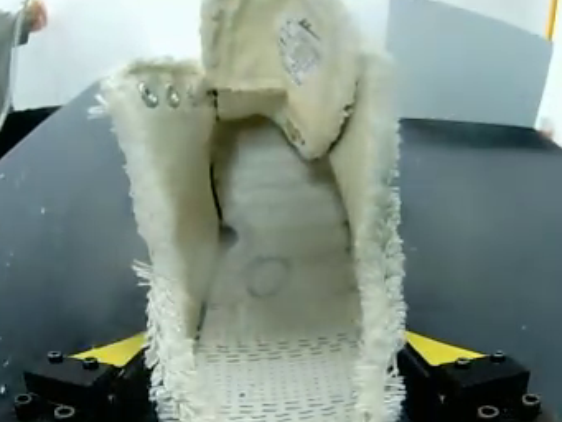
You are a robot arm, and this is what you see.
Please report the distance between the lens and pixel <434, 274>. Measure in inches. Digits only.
6.6
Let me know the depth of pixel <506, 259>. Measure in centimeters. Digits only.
17.7
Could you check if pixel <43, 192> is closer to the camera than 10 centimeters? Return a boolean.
False
